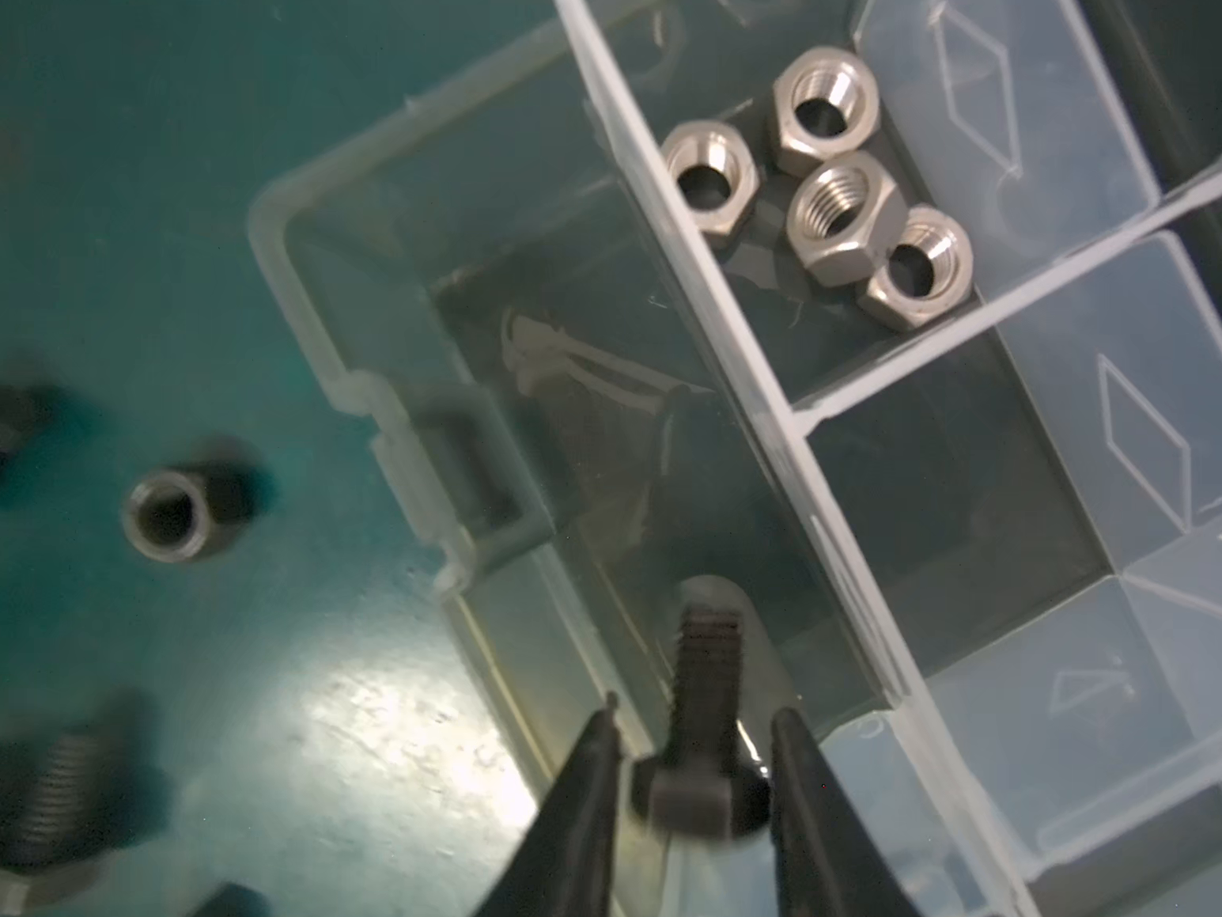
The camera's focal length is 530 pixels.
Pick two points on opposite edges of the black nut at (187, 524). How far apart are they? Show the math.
Physical size ≈ 2.1 cm
Edge pixels: (183, 468), (191, 561)
Size in pixels = √((191 - 183)² + (561 - 468)²) = 93 px
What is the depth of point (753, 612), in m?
0.138
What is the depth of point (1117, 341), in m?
0.103
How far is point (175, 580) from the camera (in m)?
0.144
